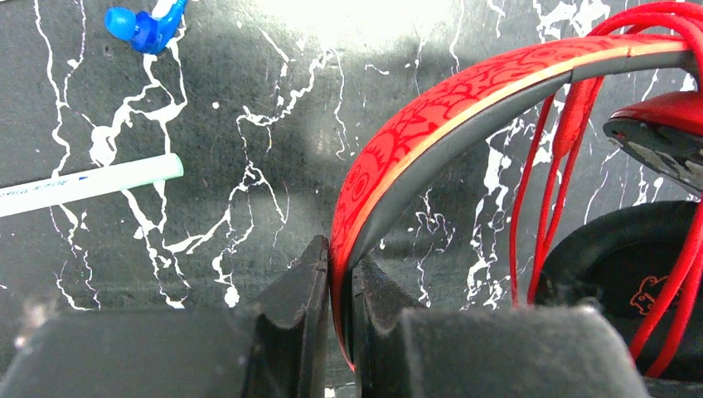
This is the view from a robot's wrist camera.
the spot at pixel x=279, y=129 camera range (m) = 0.19
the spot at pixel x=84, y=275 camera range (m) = 0.20
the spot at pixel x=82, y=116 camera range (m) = 0.17
